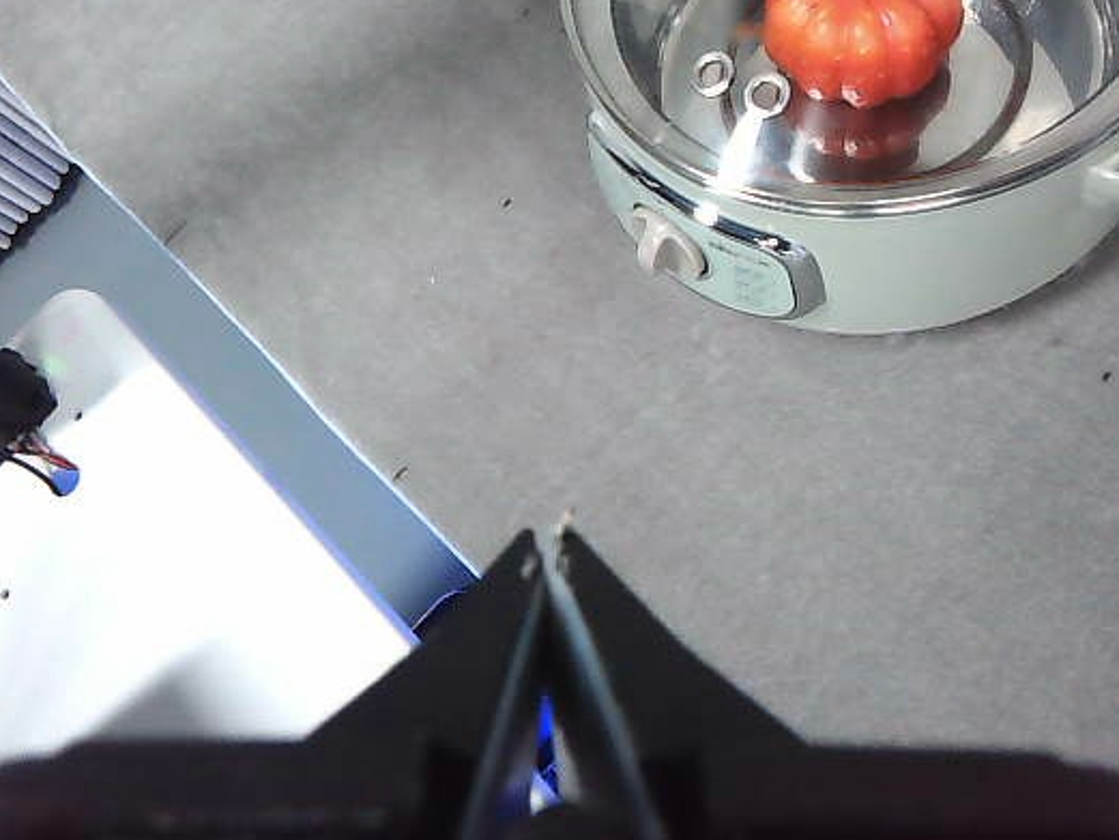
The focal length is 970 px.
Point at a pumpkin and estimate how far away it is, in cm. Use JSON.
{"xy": [862, 16], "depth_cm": 39.4}
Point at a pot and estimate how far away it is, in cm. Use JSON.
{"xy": [1081, 56], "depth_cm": 42.1}
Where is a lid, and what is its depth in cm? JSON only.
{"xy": [1085, 3], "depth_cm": 41.4}
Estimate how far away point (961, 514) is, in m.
0.42
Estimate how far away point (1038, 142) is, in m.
0.33
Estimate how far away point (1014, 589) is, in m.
0.40
